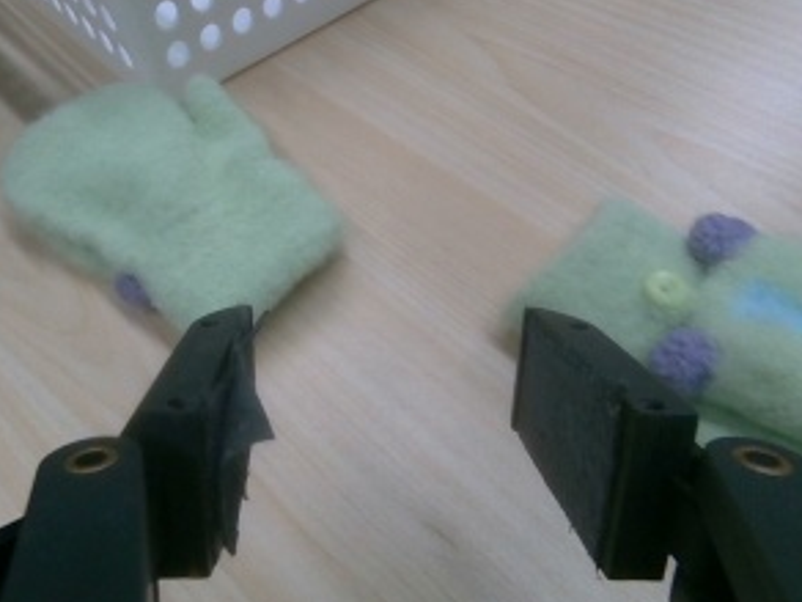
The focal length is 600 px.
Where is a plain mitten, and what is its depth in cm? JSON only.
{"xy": [168, 215], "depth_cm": 17.7}
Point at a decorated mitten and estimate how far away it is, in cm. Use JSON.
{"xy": [795, 339], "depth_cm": 14.0}
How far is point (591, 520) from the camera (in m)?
0.075
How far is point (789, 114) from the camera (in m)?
0.210
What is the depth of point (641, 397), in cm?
7.1
